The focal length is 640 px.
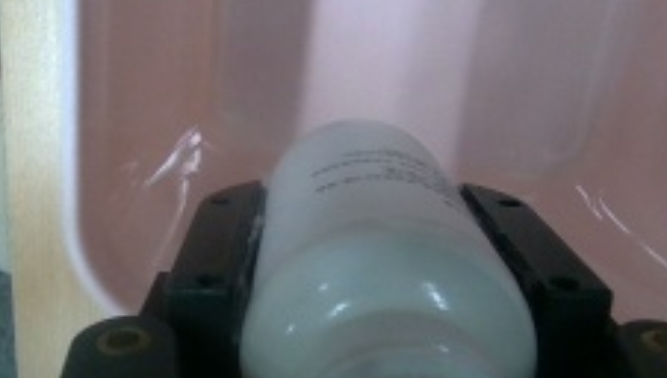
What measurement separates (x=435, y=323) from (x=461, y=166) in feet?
0.598

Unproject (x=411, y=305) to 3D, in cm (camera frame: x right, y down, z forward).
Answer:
(0.8, 1.3, 7.0)

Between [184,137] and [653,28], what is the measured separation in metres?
0.167

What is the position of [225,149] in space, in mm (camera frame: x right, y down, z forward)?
(-41, -15, 238)

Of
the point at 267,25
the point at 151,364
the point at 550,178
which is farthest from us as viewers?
the point at 550,178

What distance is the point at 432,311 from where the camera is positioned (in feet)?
0.230

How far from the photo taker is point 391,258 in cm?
7.1

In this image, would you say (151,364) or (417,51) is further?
(417,51)

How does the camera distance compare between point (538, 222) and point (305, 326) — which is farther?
point (538, 222)

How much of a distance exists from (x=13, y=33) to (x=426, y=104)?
5.99 inches

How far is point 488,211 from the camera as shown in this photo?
0.330 ft

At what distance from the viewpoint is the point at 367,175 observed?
0.290 ft

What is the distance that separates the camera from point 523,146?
24.4 cm

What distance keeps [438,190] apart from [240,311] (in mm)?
33

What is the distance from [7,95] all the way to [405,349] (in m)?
0.220

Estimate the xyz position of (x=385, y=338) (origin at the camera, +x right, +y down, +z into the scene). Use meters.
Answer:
(0.005, 0.015, 0.066)

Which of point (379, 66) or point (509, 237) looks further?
point (379, 66)

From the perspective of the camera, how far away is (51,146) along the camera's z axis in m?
0.242

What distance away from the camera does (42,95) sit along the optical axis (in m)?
0.235

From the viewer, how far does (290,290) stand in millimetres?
72

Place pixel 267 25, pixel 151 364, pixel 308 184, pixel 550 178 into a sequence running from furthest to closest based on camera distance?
pixel 550 178 > pixel 267 25 > pixel 308 184 > pixel 151 364

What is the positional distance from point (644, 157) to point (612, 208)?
21 millimetres

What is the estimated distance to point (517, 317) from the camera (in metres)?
0.074
